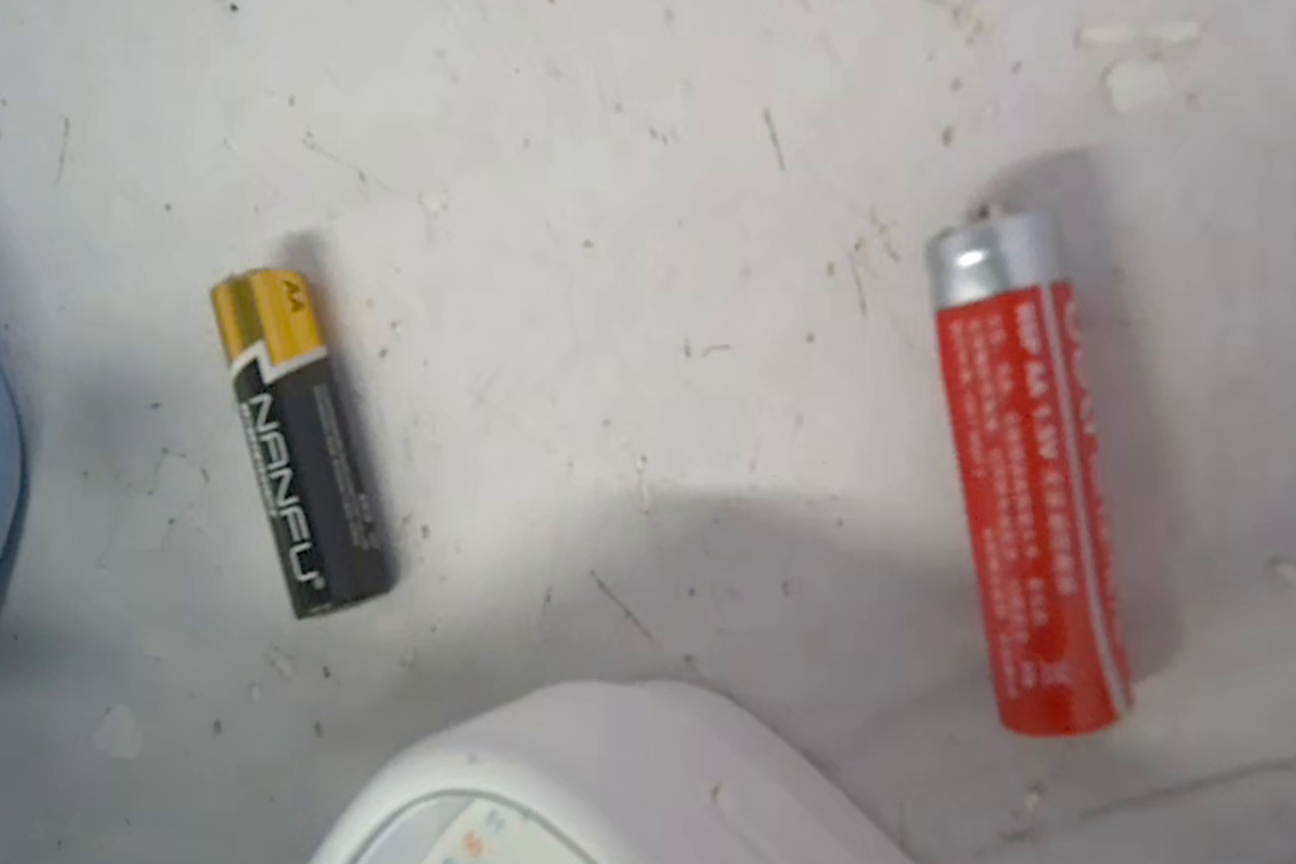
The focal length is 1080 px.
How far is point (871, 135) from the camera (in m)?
0.12
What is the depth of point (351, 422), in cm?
17.0
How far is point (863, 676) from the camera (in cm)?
13.1
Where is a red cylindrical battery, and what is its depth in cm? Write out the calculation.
Position in the image: (1002, 292)
Edges: (962, 484), (1097, 462)
Apparent size = √((1097 - 962)² + (484 - 462)²) = 137 px
Physical size ≈ 1.3 cm
Distance from the camera = focal length × physical size / apparent size = 1080 × 1.3 / 137 = 10.2 cm
